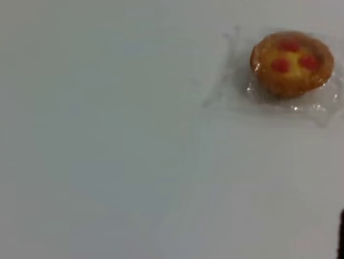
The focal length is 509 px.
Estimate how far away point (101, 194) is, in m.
0.430
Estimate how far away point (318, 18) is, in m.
0.566
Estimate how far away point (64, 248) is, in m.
0.400
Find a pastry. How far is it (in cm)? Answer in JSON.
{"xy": [292, 64], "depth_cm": 47.6}
